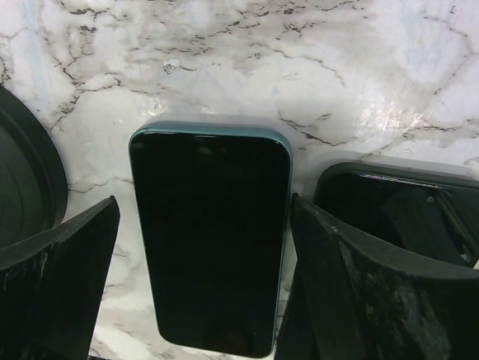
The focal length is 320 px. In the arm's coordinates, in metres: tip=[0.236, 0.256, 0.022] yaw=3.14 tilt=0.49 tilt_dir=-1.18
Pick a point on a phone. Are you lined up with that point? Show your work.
Phone: at (212, 182)
Where the gripper would land: (204, 206)
Error right in the picture ≈ 0.004 m
Error up in the picture ≈ 0.013 m
Picture right, in the arm's axes = (cos(yaw), sin(yaw)) = (cos(3.14), sin(3.14)) = (-1.000, 0.002)
Picture up, in the arm's axes = (-sin(yaw), cos(yaw)) = (-0.002, -1.000)
Move = error right × picture right + error up × picture up = 0.004 × (-1.000, 0.002) + 0.013 × (-0.002, -1.000) = (-0.004, -0.013) m
Goal = tip + move = (0.236, 0.256) + (-0.004, -0.013) = (0.232, 0.243) m
Length of the move = √((-0.004)² + (-0.013)²) = 0.014 m
Lined up (within 0.02 m)? 0.014 < 0.02, so yes
